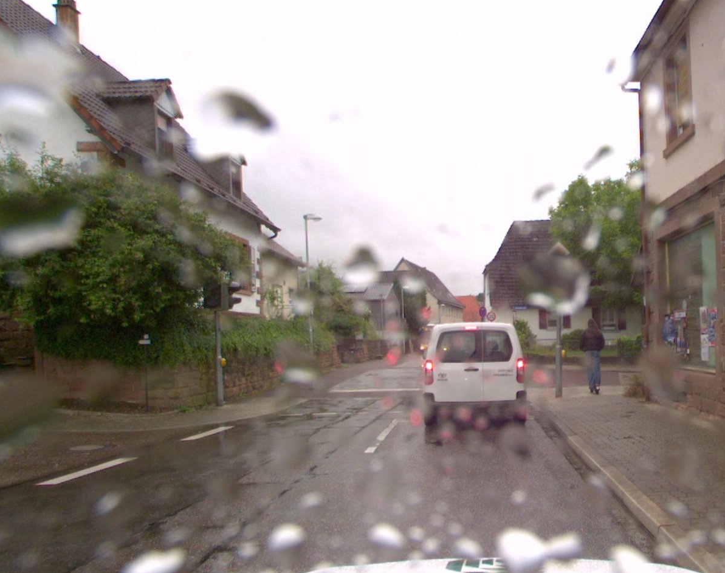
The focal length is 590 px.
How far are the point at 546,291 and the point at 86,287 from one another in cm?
968

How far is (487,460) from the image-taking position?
9.22 metres

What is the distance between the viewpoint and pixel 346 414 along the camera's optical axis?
482 inches

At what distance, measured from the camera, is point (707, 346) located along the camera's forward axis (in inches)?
335

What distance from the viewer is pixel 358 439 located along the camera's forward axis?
9.01 metres

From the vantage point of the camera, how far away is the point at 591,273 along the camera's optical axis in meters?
36.9

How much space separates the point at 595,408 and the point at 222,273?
26.8 ft

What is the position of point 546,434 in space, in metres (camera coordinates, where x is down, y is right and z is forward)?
(2.35, 2.97, 8.95)

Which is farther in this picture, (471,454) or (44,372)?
(44,372)

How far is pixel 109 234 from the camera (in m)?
13.0

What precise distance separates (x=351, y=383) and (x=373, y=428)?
33.6ft

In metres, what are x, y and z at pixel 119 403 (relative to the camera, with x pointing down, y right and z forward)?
(2.57, -5.08, 14.04)

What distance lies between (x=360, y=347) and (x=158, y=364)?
24281mm

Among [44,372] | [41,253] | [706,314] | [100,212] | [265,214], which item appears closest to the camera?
[706,314]

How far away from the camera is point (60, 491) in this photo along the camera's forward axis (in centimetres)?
1398

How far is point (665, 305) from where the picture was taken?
10.3 meters

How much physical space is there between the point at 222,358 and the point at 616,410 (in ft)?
31.1

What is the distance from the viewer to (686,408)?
29.0 ft

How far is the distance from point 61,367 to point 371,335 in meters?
32.3

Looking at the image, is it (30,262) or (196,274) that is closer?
(30,262)

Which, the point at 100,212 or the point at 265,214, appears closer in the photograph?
the point at 100,212

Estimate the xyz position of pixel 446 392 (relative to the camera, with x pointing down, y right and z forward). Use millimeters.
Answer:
(1744, 1432, 9610)

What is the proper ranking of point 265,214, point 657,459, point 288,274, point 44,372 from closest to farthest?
point 657,459
point 44,372
point 265,214
point 288,274
